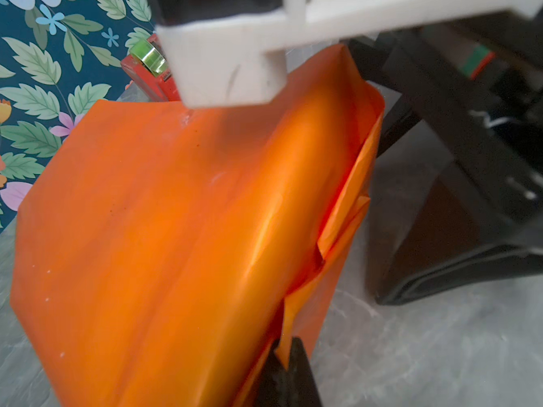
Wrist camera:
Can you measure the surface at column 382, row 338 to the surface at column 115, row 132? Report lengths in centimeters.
Approx. 20.5 centimeters
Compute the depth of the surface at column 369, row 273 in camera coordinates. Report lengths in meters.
Approx. 0.145 meters
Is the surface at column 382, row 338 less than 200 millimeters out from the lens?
Yes
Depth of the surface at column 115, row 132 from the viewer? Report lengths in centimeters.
Approx. 19.6 centimeters
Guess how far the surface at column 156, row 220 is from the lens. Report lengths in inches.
Approx. 4.7 inches
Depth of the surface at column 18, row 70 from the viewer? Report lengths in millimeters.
Approx. 436 millimeters
